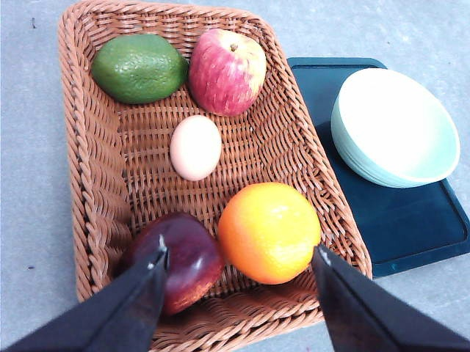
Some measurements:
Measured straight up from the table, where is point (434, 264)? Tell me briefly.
It's 0.0 cm up.
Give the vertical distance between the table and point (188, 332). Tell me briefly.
Its height is 5.7 cm.
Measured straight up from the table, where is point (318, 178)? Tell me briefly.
It's 5.7 cm up.
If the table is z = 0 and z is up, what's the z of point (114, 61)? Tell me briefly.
It's 6.4 cm up.
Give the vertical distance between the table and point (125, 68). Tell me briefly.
It's 6.2 cm up.
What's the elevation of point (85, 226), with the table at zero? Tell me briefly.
It's 6.6 cm up.
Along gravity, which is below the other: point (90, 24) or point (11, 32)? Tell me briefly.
Point (11, 32) is lower.
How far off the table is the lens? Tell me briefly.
The camera is at 28.3 cm.
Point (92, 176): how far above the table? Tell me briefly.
It's 6.3 cm up.
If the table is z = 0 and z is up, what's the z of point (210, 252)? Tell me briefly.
It's 6.9 cm up.
